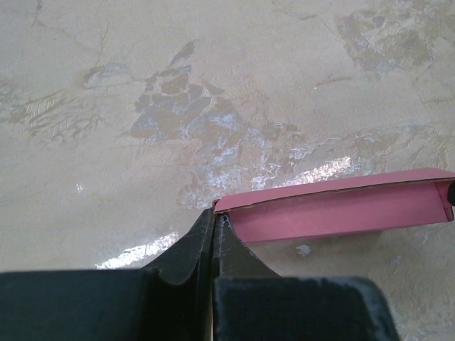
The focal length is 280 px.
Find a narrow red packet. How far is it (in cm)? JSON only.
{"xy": [405, 198], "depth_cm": 14.1}
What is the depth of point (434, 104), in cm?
25.0
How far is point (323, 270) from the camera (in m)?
0.216
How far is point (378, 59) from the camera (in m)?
0.266
